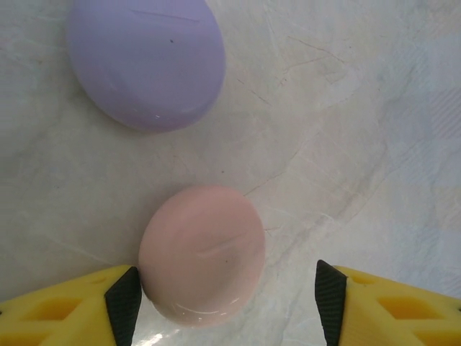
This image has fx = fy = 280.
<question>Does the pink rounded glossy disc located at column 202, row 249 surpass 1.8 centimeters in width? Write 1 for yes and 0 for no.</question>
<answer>1</answer>
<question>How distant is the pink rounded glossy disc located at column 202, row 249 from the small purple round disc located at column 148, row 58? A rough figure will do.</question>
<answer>6 centimeters</answer>
